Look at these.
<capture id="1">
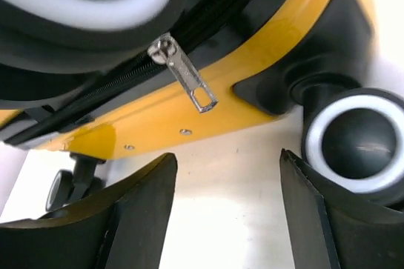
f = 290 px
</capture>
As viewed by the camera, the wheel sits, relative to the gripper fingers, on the left.
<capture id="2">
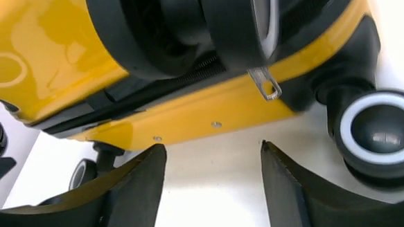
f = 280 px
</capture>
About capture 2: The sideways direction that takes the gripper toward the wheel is right.
